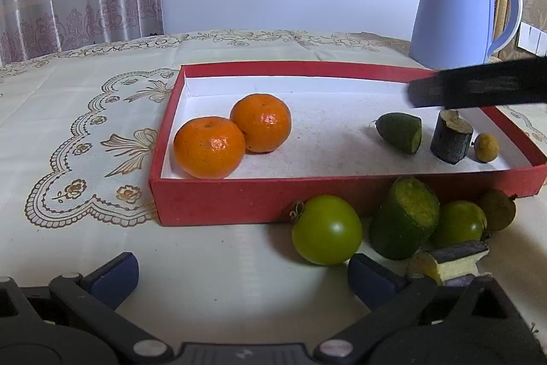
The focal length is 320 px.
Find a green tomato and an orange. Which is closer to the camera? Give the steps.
Green tomato: pixel (327, 232), depth ≈ 14.1 cm
Orange: pixel (208, 147), depth ≈ 18.9 cm
Depths: 14.1 < 18.9
Closer to the camera: green tomato
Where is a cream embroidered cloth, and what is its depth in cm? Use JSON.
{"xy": [31, 164], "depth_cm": 22.5}
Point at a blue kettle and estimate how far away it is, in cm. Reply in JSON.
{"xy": [452, 33], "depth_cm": 40.5}
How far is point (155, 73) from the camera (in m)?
0.38
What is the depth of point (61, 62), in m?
0.46
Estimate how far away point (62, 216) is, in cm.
18.1
